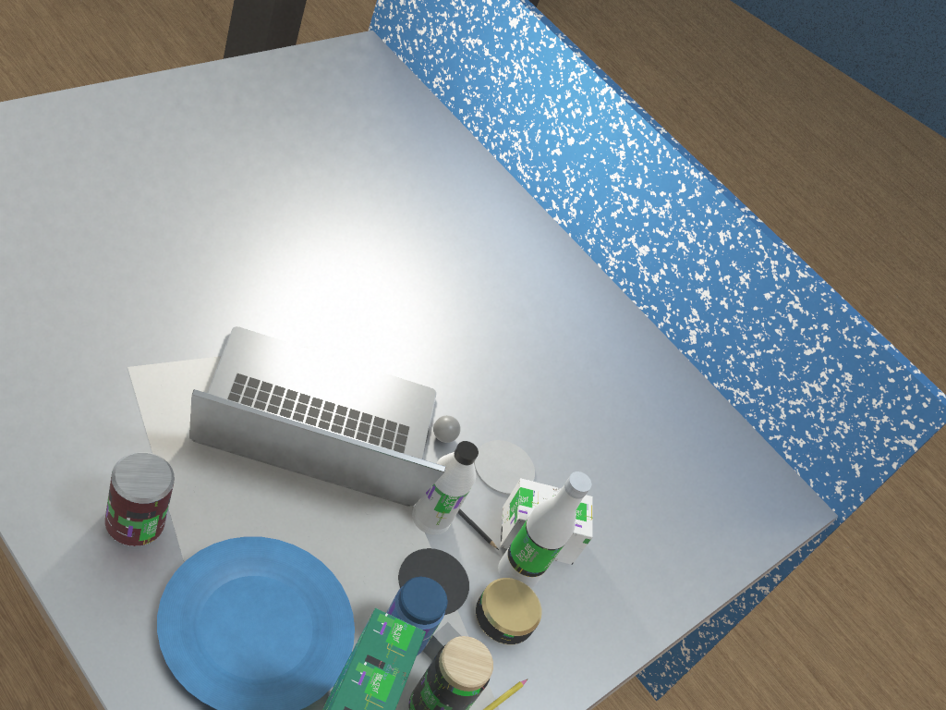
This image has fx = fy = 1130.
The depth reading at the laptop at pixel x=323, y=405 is 5.4 feet.
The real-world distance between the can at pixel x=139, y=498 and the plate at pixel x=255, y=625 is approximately 0.7 feet.
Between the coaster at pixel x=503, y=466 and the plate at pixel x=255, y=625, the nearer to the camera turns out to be the plate.
